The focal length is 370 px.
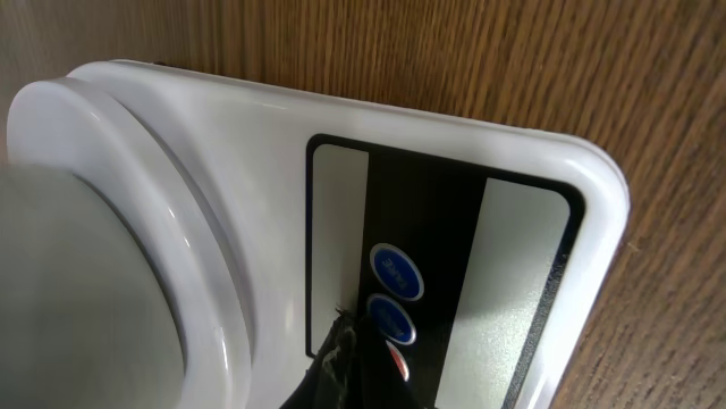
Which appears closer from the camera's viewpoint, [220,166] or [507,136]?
[507,136]

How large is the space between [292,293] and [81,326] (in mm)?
50

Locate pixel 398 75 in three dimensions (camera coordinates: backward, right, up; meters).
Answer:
(-0.089, 0.009, 0.031)

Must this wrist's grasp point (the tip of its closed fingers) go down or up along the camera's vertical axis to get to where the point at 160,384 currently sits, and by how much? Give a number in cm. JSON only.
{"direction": "down", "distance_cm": 1.9}

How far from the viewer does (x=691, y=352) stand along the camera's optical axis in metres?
0.074

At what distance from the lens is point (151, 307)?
10.2 cm

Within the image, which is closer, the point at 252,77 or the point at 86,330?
the point at 86,330

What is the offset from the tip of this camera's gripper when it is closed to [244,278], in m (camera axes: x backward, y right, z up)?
(-0.016, -0.035, 0.011)

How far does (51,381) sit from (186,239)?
41mm

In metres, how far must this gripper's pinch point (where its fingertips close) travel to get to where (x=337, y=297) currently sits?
0.011

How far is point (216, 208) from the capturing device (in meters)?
0.106

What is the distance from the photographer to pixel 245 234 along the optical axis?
0.105 m

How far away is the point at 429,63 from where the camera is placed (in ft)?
0.277

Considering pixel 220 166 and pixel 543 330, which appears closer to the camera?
pixel 543 330

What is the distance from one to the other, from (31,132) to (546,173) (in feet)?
0.550

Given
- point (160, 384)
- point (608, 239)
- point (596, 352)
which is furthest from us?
point (160, 384)

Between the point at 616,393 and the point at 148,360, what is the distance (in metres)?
0.120

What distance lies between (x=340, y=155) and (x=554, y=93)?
0.147 feet

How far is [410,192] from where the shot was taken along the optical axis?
75mm

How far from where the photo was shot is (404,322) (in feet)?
0.292

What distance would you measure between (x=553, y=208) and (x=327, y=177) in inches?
1.83

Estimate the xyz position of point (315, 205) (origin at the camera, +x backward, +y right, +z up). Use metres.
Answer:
(-0.088, -0.011, 0.000)

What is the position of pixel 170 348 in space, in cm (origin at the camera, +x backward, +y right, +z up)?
(-10.9, -5.7, -4.2)

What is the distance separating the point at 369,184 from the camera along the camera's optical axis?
79mm

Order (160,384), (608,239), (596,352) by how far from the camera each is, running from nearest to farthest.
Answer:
(608,239) → (596,352) → (160,384)

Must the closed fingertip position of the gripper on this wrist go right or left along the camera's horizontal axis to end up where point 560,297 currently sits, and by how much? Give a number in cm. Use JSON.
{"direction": "right", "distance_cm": 3.9}

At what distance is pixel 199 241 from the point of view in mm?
103
